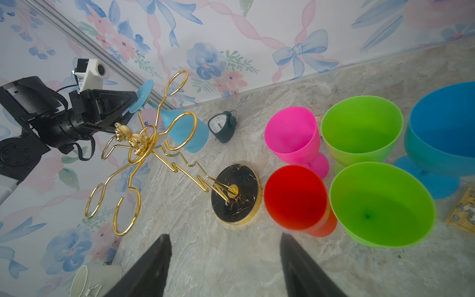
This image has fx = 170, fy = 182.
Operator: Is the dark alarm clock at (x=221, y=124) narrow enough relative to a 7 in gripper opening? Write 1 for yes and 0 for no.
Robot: 1
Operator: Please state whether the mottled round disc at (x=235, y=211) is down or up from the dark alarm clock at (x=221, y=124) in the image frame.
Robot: down
